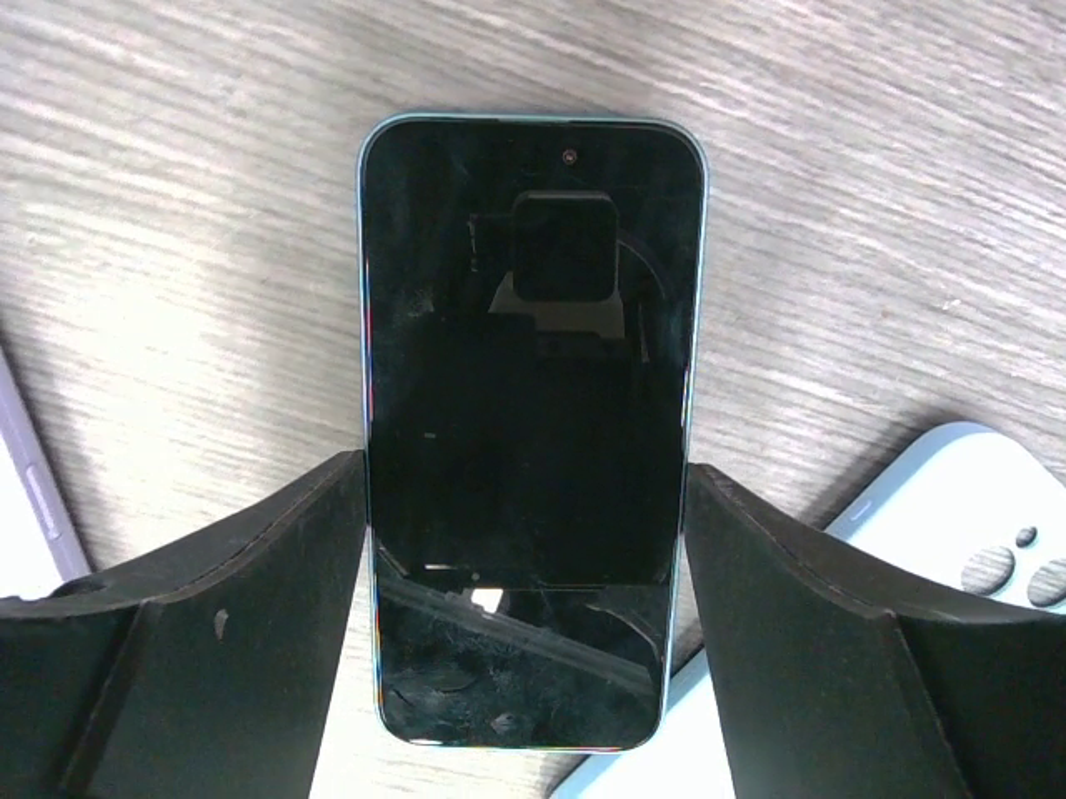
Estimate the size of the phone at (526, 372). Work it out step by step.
True size: about 14.5 cm
Opposite edges: (516, 746), (533, 119)
Size in pixels = sqrt((533 - 516)^2 + (746 - 119)^2) = 627 px
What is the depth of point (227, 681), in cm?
8.1
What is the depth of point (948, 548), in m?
0.17
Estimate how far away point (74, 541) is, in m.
0.16
